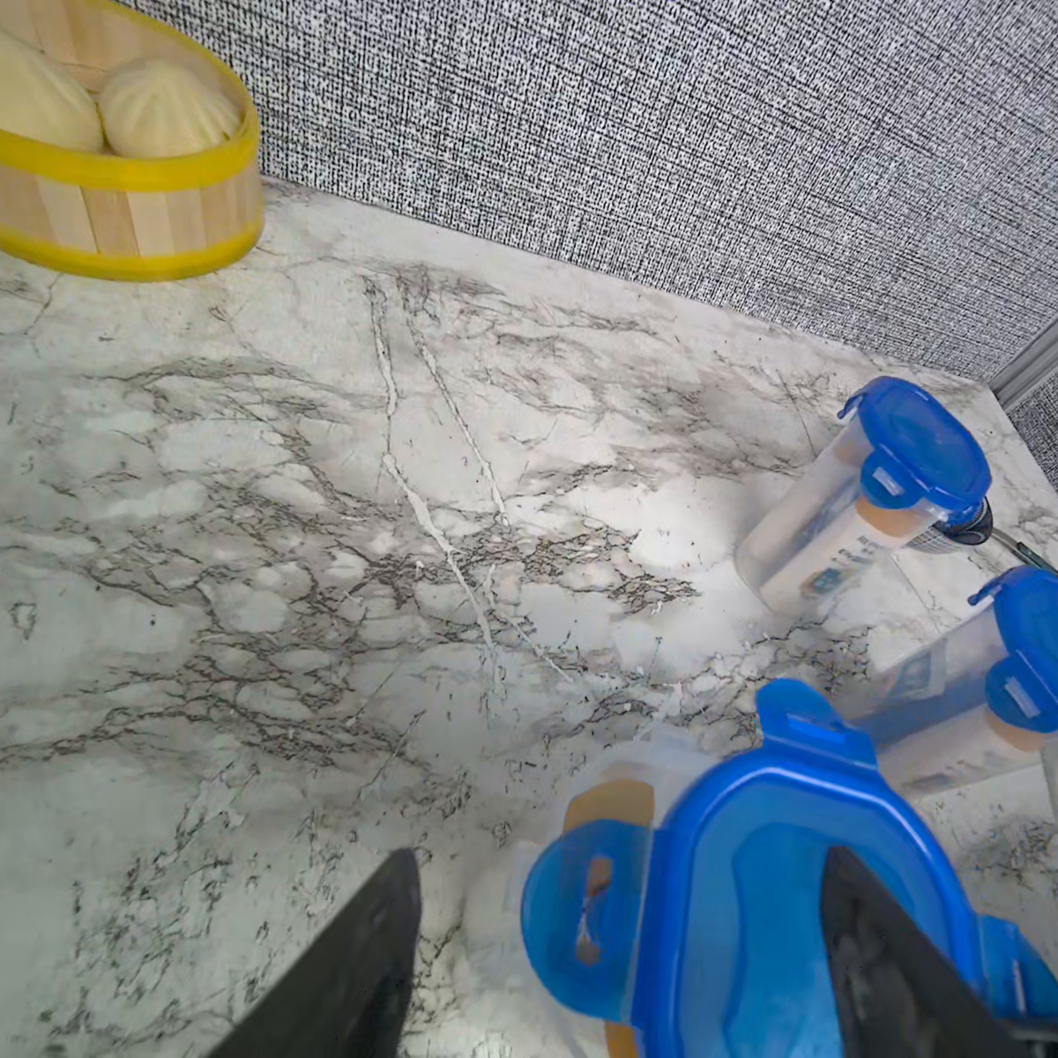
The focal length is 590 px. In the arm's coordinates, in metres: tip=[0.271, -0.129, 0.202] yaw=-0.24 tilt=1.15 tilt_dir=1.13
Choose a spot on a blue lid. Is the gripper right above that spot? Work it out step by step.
Blue lid: at (722, 986)
Going straight down, the gripper lands at: (509, 915)
Error right in the image ≈ 0.036 m
Error up in the image ≈ -0.013 m
Image right, in the arm's axes = (cos(yaw), sin(yaw)) = (cos(-0.24), sin(-0.24)) = (0.971, -0.238)
Image up, in the arm's axes = (-sin(yaw), cos(yaw)) = (0.238, 0.971)
Move = error right × image right + error up × image up = 0.036 × (0.971, -0.238) + (-0.013) × (0.238, 0.971) = (0.032, -0.021) m
Target = tip + move = (0.271, -0.129) + (0.032, -0.021) = (0.303, -0.150) m
Length of the move = √(0.032² + (-0.021)²) = 0.038 m
Lined up (within 0.02 m)? 0.038 ≥ 0.02, so no
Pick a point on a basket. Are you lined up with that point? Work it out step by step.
Basket: at (93, 214)
Going straight down, the gripper lands at: (509, 915)
Error right in the image ≈ -0.226 m
Error up in the image ≈ 0.291 m
Image right, in the arm's axes = (cos(yaw), sin(yaw)) = (cos(-0.24), sin(-0.24)) = (0.971, -0.238)
Image up, in the arm's axes = (-sin(yaw), cos(yaw)) = (0.238, 0.971)
Move = error right × image right + error up × image up = -0.226 × (0.971, -0.238) + 0.291 × (0.238, 0.971) = (-0.150, 0.336) m
Target = tip + move = (0.271, -0.129) + (-0.150, 0.336) = (0.121, 0.207) m
Length of the move = √((-0.150)² + 0.336²) = 0.368 m
Lined up (within 0.02 m)? 0.368 ≥ 0.02, so no
